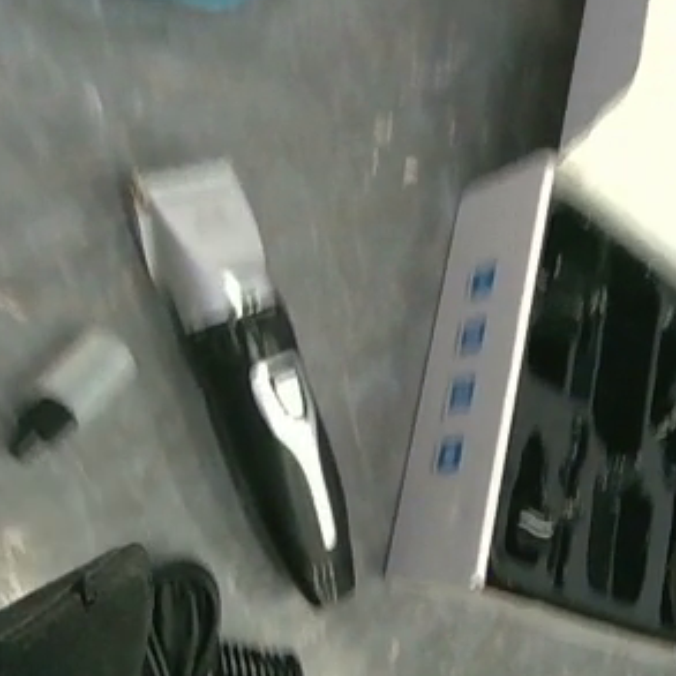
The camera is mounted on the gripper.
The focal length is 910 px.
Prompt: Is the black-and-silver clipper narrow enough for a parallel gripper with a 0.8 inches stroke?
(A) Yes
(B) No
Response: B

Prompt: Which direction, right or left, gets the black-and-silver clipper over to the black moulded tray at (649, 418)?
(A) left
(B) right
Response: B

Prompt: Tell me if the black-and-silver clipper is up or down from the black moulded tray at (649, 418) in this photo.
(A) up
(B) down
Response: A

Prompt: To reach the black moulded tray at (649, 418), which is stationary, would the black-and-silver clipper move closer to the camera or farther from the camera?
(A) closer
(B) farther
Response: B

